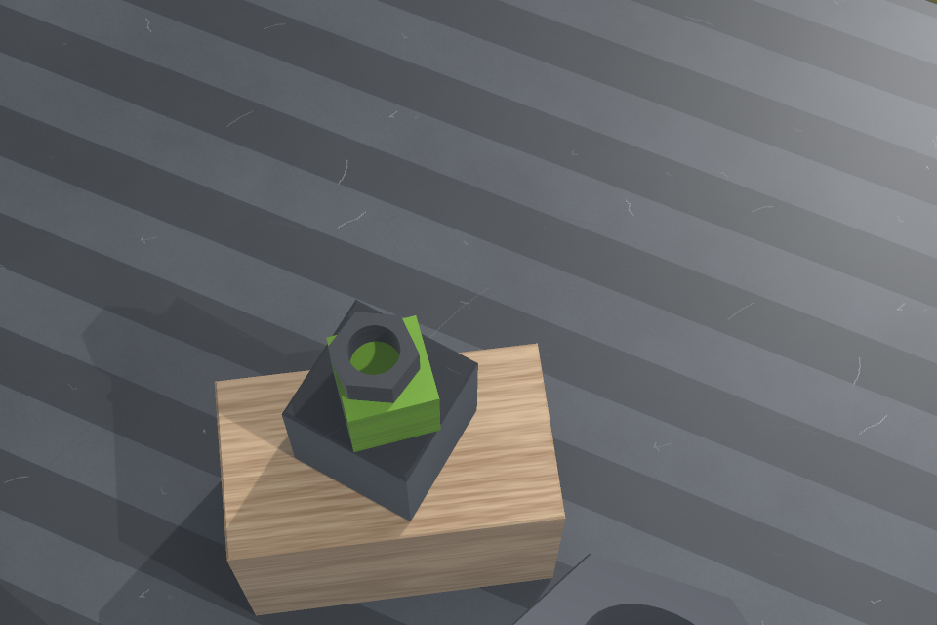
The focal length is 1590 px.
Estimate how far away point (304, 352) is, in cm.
53.5
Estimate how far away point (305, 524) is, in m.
0.440
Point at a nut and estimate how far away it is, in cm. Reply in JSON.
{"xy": [375, 332], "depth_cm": 39.1}
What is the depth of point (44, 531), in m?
0.509
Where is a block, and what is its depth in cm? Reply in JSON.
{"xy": [367, 544], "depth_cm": 44.0}
